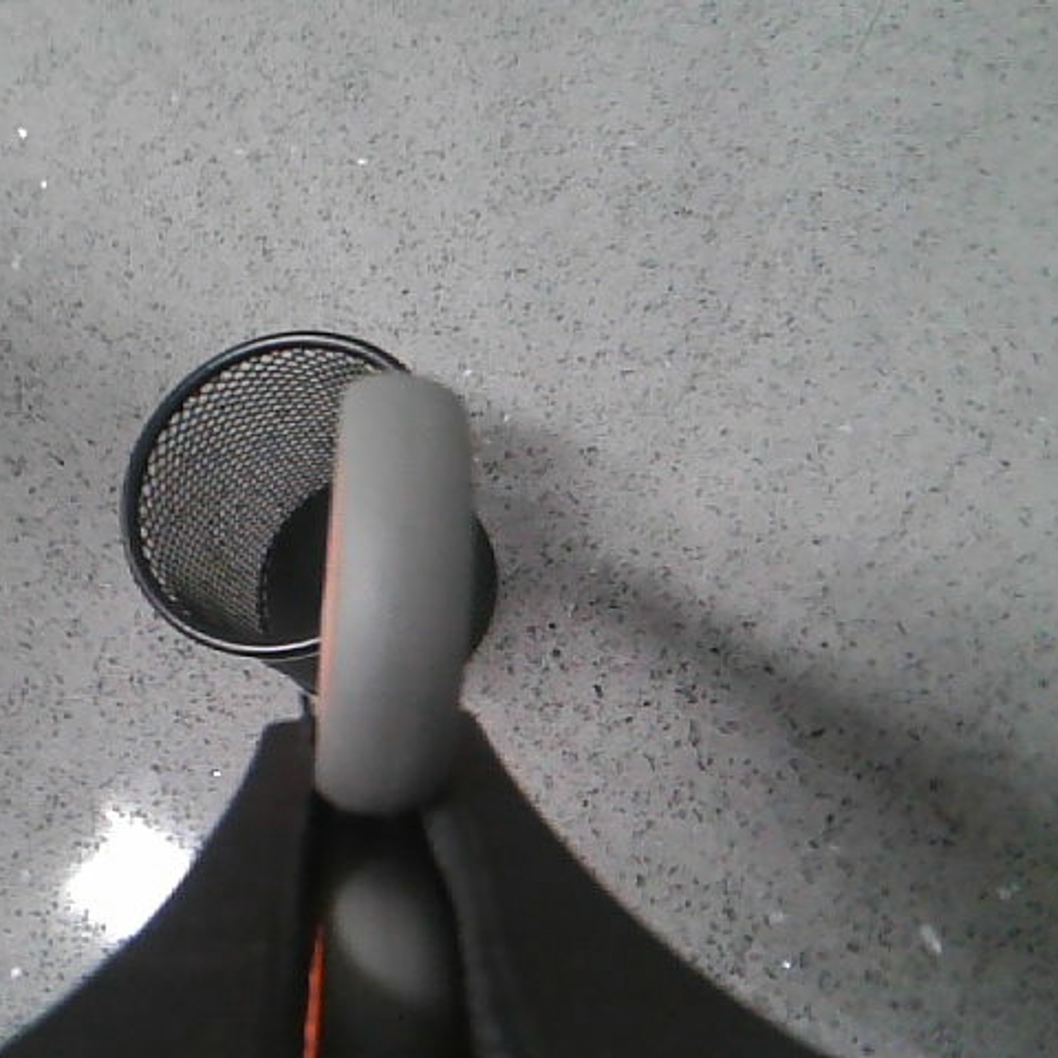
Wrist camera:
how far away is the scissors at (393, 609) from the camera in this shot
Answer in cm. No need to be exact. Maybe 8 centimeters.
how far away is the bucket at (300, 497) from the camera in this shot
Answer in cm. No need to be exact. Maybe 37 centimeters.
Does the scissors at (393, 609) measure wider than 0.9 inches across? no
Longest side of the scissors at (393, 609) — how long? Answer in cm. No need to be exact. Maybe 4 centimeters.
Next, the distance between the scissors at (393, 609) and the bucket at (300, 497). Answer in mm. Looks like 289 millimeters.
